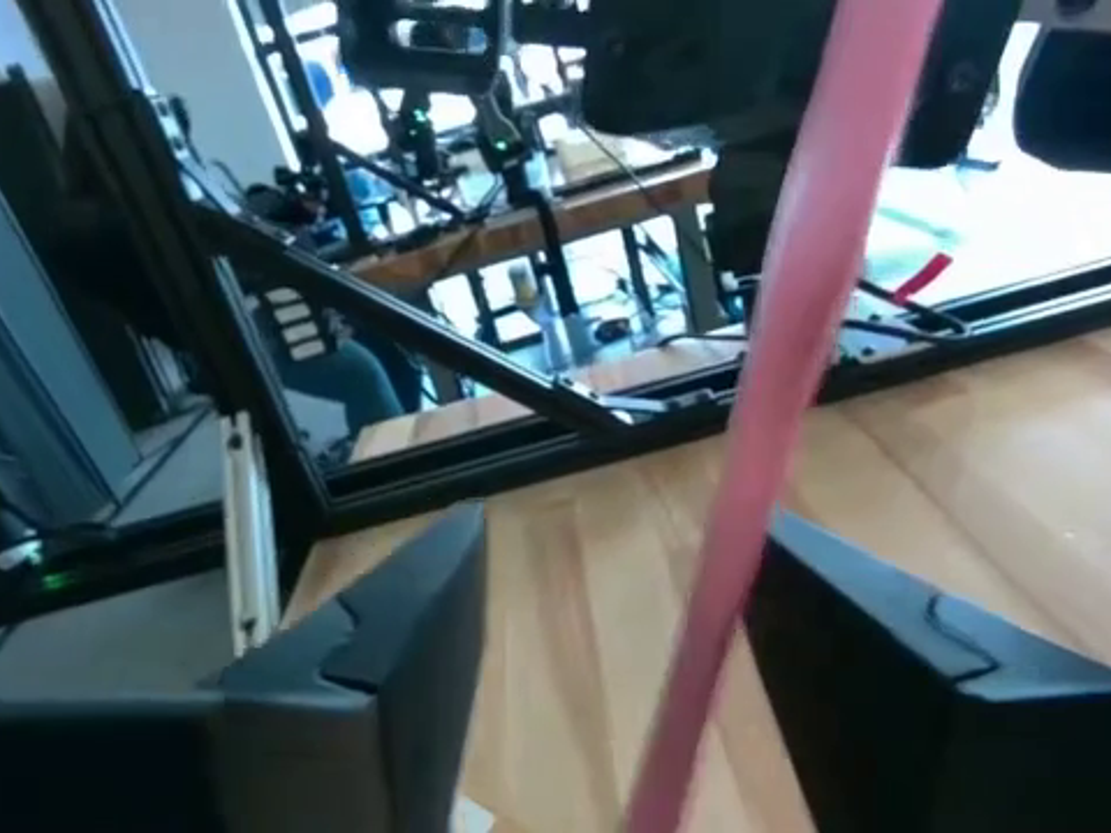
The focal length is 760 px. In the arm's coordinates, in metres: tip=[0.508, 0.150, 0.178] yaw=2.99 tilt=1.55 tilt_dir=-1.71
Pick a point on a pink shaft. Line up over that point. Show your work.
Pink shaft: at (894, 47)
Where the gripper would land: below the picture
Error right in the picture ≈ 0.039 m
Error up in the picture ≈ -0.020 m, after correcting for the viewing angle (in raw pixels, the point is above the landing spot)
Picture right, in the arm's axes = (cos(yaw), sin(yaw)) = (cos(2.99), sin(2.99)) = (-0.989, 0.151)
Picture up, in the arm's axes = (-sin(yaw), cos(yaw)) = (-0.151, -0.989)
Move = error right × picture right + error up × picture up = 0.039 × (-0.989, 0.151) + (-0.020) × (-0.151, -0.989) = (-0.036, 0.026) m
New position = tip + move = (0.508, 0.150) + (-0.036, 0.026) = (0.472, 0.176) m
Length of the move = √((-0.036)² + 0.026²) = 0.044 m
Lined up before moving (within 0.02 m)? 0.044 ≥ 0.02, so no
